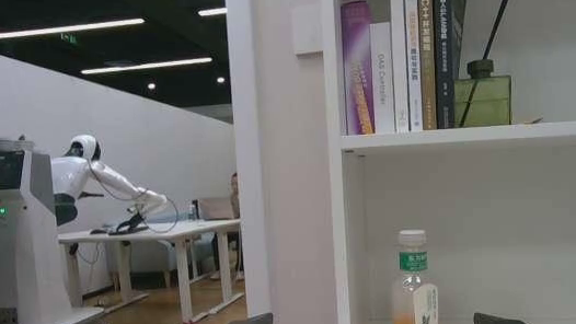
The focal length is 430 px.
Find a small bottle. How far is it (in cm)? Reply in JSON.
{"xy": [414, 296], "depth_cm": 61.7}
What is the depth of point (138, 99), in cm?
478.6
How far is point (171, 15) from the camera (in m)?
5.765
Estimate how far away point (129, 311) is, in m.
3.659
